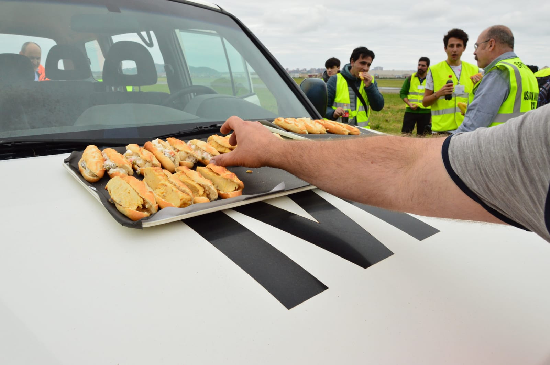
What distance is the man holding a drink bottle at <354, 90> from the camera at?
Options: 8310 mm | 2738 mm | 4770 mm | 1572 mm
4770 mm
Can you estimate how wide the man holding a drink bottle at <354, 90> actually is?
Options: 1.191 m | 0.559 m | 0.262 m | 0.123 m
0.559 m
